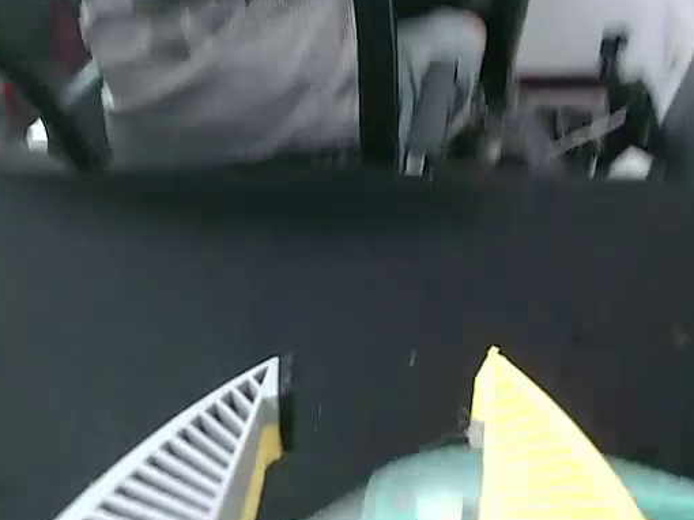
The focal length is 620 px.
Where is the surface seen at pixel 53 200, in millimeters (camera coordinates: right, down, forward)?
(-259, -52, 537)

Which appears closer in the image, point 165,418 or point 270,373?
point 270,373

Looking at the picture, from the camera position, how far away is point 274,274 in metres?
0.479

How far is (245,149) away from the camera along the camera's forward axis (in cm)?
78.4

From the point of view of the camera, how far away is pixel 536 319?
0.452m

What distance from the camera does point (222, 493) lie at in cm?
8.9

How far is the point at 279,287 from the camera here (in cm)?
47.1

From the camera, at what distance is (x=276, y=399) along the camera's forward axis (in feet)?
0.367

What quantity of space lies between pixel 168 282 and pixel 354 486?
21.4 centimetres

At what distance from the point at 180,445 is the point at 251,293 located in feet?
1.217

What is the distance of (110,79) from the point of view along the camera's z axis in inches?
30.38

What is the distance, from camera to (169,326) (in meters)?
0.446

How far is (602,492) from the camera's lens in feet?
0.283

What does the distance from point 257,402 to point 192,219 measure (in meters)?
0.432

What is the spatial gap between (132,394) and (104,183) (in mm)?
228

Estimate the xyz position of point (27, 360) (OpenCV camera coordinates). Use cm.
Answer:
(-22.4, 7.0, 42.5)

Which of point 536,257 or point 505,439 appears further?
point 536,257

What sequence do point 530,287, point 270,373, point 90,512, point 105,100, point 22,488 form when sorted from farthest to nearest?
point 105,100 > point 530,287 > point 22,488 > point 270,373 > point 90,512

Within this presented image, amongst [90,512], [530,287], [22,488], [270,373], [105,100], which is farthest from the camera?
[105,100]

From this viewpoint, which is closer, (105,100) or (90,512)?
(90,512)

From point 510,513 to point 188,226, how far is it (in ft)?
1.520

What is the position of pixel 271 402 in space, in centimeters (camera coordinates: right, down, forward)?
(-1.4, 2.6, 11.2)

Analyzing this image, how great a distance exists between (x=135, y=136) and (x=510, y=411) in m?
0.805
